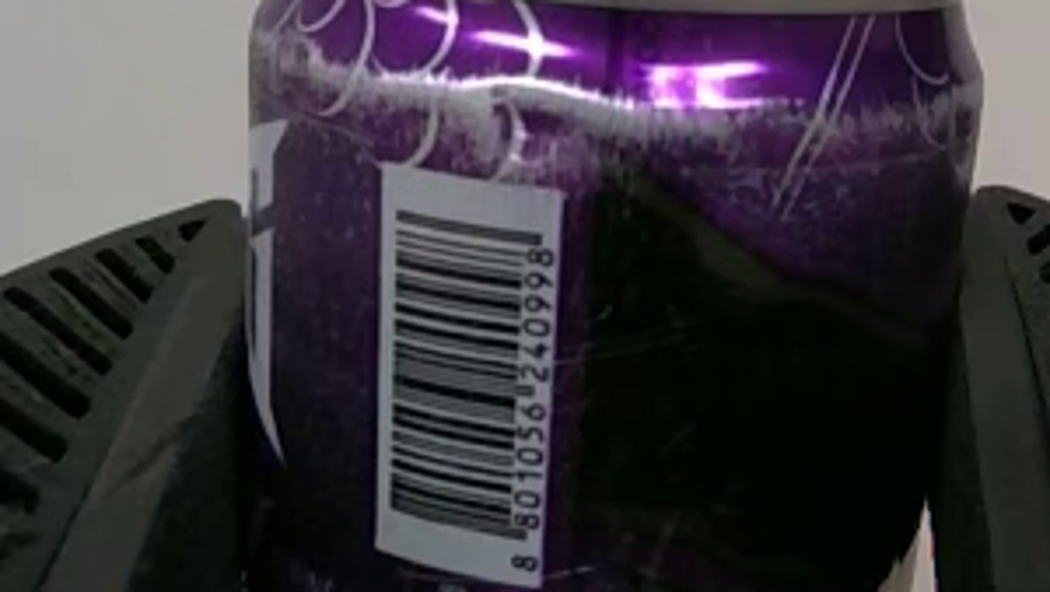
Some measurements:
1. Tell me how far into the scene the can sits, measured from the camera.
85 mm.
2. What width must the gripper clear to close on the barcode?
12 mm.
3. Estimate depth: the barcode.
87 mm.
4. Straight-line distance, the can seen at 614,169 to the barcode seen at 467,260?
11 mm.
